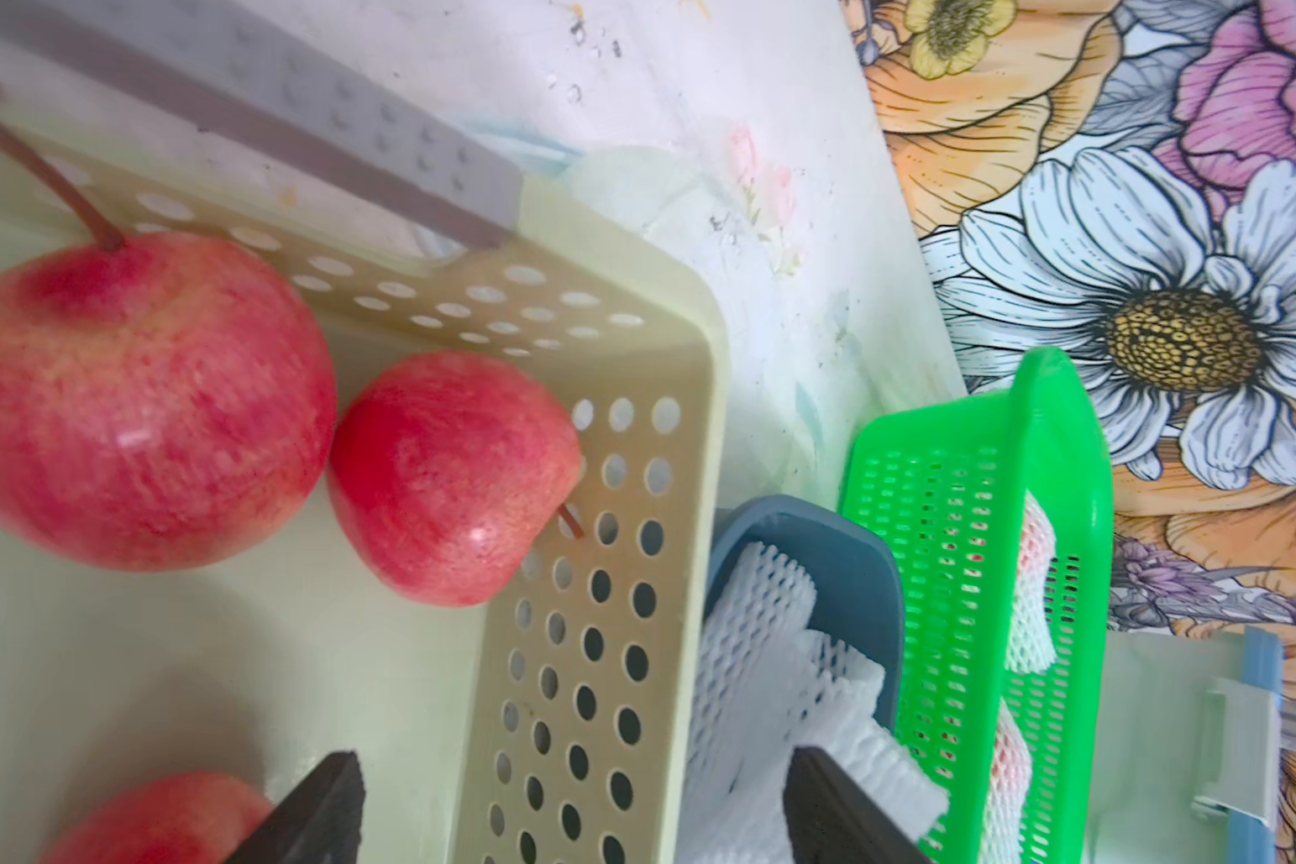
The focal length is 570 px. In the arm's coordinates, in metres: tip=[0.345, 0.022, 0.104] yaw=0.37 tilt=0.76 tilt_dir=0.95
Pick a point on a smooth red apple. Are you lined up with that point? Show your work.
Smooth red apple: pixel (456, 455)
Where the gripper would land if it went straight down: (381, 623)
Gap right in the picture ≈ -0.001 m
Gap up in the picture ≈ 0.050 m
Picture right, in the arm's axes = (cos(yaw), sin(yaw)) = (cos(0.37), sin(0.37)) = (0.932, 0.362)
Picture up, in the arm's axes = (-sin(yaw), cos(yaw)) = (-0.362, 0.932)
Move = gap right × picture right + gap up × picture up = -0.001 × (0.932, 0.362) + 0.050 × (-0.362, 0.932) = (-0.019, 0.046) m
Target = tip + move = (0.345, 0.022) + (-0.019, 0.046) = (0.326, 0.068) m
Length of the move = √((-0.019)² + 0.046²) = 0.050 m
Lined up (within 0.02 m)? 0.050 ≥ 0.02, so no
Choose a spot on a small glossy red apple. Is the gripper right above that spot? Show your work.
Small glossy red apple: pixel (137, 379)
Where the gripper would land if it went straight down: (381, 623)
Gap right in the picture ≈ -0.055 m
Gap up in the picture ≈ 0.064 m
Picture right, in the arm's axes = (cos(yaw), sin(yaw)) = (cos(0.37), sin(0.37)) = (0.932, 0.362)
Picture up, in the arm's axes = (-sin(yaw), cos(yaw)) = (-0.362, 0.932)
Move = gap right × picture right + gap up × picture up = -0.055 × (0.932, 0.362) + 0.064 × (-0.362, 0.932) = (-0.074, 0.040) m
Target = tip + move = (0.345, 0.022) + (-0.074, 0.040) = (0.271, 0.062) m
Length of the move = √((-0.074)² + 0.040²) = 0.084 m
Lined up (within 0.02 m)? 0.084 ≥ 0.02, so no
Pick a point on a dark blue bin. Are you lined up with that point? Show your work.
Dark blue bin: pixel (836, 550)
Where the gripper would land if it went straight down: (381, 623)
Gap right in the picture ≈ 0.185 m
Gap up in the picture ≈ 0.001 m
Picture right, in the arm's axes = (cos(yaw), sin(yaw)) = (cos(0.37), sin(0.37)) = (0.932, 0.362)
Picture up, in the arm's axes = (-sin(yaw), cos(yaw)) = (-0.362, 0.932)
Move = gap right × picture right + gap up × picture up = 0.185 × (0.932, 0.362) + 0.001 × (-0.362, 0.932) = (0.172, 0.068) m
Target = tip + move = (0.345, 0.022) + (0.172, 0.068) = (0.517, 0.090) m
Length of the move = √(0.172² + 0.068²) = 0.185 m
Lined up (within 0.02 m)? 0.185 ≥ 0.02, so no
